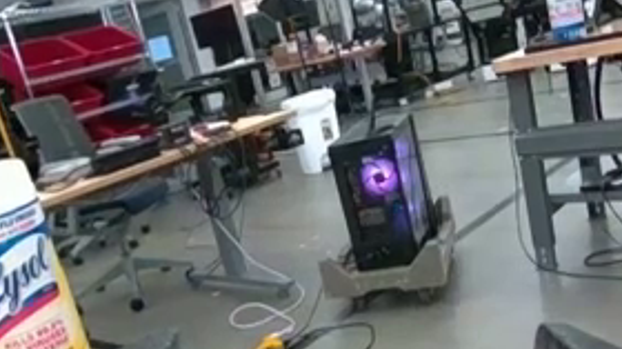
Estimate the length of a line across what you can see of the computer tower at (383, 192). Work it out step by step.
True span ≈ 47.8 cm
Edge pixels: (371, 135), (400, 265)
Apparent span = √((400 - 371)² + (265 - 135)²) = 133 px
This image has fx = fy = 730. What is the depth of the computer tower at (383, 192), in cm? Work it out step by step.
Distance from the camera = focal length × true span / apparent span = 730 × 47.8 / 133 = 262.4 cm
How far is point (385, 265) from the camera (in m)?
2.623
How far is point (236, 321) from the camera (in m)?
2.888
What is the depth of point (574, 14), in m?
2.011
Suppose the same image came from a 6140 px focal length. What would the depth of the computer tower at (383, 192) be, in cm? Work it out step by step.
Distance from the camera = focal length × true span / apparent span = 6140 × 47.8 / 133 = 2206.7 cm
